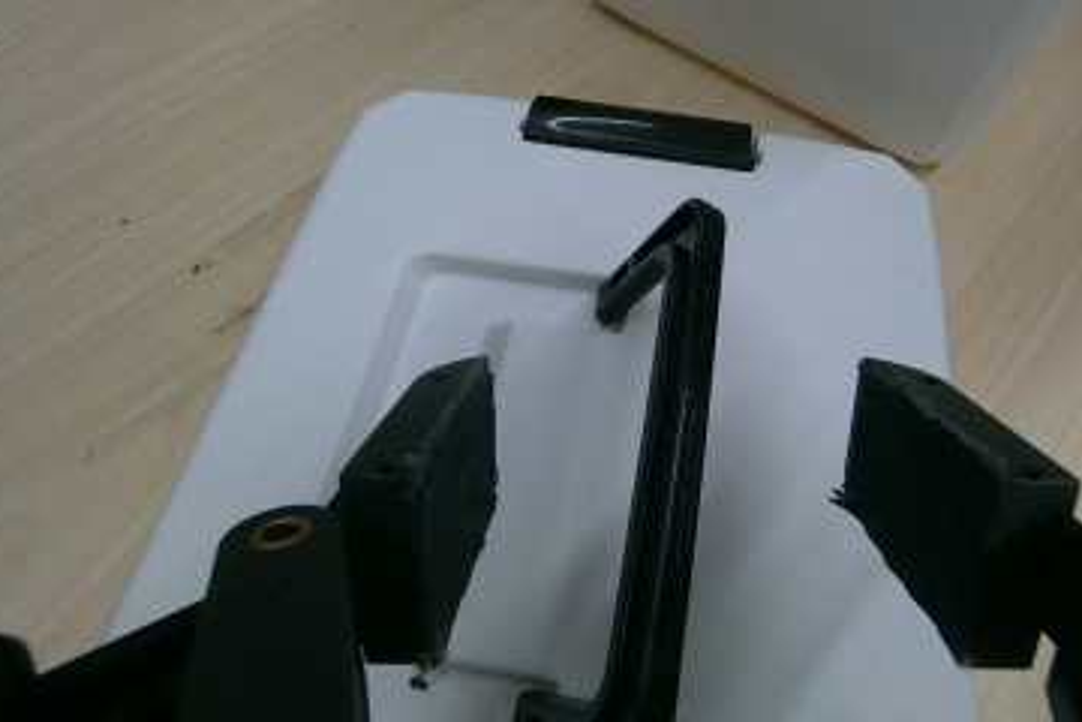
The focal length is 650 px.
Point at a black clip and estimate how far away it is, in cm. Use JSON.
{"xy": [641, 133], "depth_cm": 19.3}
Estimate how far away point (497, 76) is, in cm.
24.2
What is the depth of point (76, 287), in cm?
19.8
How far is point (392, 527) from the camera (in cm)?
6.9
